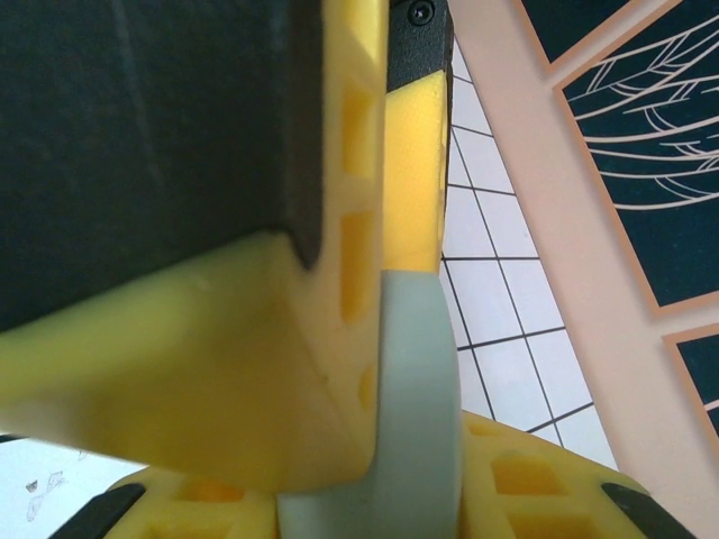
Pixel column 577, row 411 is 0.0 inches above the table.
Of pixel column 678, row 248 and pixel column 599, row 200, pixel column 599, row 200 is lower.
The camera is 12.0 inches above the table.
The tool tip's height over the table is 8.8 inches.
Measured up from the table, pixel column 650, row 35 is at 8.6 inches.
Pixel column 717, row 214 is 7.8 inches above the table.
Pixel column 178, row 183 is 10.5 inches above the table.
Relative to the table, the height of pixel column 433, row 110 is 10.1 inches.
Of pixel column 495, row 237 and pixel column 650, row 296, pixel column 650, row 296 is higher.
